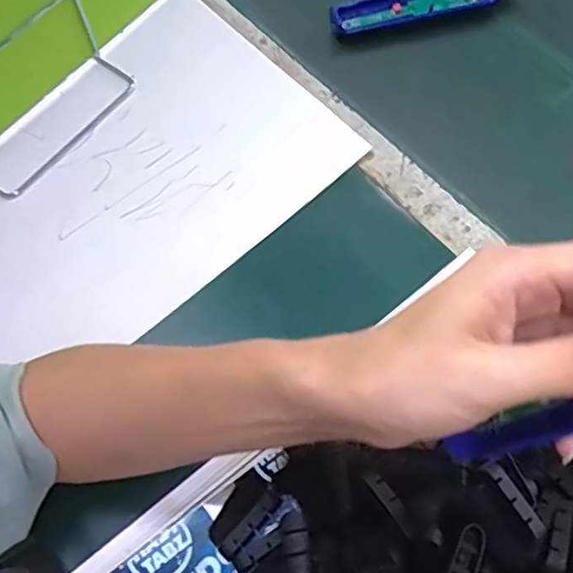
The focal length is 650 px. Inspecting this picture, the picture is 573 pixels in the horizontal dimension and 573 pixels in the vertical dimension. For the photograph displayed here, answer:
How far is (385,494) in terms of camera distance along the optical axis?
14.40 inches

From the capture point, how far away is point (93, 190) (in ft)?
1.717

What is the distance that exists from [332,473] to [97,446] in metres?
0.140

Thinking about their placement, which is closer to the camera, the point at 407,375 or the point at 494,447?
the point at 407,375

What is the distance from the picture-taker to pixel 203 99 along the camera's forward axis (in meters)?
0.553

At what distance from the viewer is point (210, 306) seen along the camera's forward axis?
50.0cm

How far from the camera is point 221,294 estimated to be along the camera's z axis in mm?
498

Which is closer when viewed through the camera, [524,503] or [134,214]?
[524,503]

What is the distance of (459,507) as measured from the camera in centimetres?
34.7

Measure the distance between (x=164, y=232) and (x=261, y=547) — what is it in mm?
260

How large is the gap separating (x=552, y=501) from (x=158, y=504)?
0.246 m

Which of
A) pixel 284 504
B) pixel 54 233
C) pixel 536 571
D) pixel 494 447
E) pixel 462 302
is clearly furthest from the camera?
pixel 54 233

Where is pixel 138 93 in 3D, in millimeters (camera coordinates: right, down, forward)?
(-129, -168, 576)

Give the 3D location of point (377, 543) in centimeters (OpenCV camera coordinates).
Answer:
(5.1, 14.5, 36.1)

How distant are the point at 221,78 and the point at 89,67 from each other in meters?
0.118

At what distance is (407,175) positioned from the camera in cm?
52.7

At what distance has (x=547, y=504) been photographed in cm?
36.8

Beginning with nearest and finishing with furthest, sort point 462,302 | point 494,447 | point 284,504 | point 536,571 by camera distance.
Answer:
point 462,302
point 494,447
point 536,571
point 284,504

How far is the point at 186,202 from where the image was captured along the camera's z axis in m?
0.523

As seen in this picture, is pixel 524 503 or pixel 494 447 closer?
pixel 494 447

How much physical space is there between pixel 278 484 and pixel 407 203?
0.244 metres

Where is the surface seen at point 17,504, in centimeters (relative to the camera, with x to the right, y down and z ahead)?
(-14.6, 11.8, 35.5)

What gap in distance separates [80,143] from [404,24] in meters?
0.309
